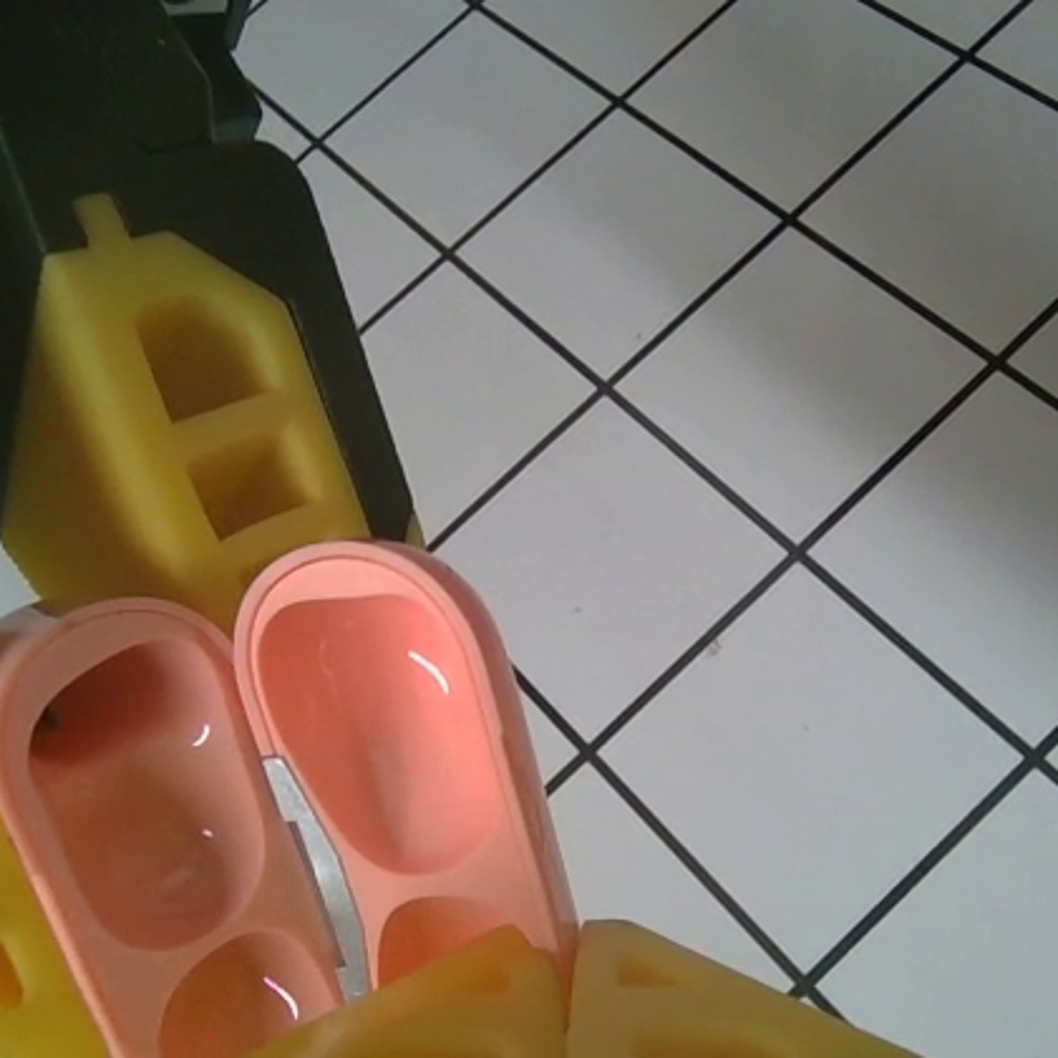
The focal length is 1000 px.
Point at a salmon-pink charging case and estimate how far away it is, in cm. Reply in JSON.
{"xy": [129, 724], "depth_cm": 8.5}
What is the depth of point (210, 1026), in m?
0.086
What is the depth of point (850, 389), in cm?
36.1
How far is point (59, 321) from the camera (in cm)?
7.9
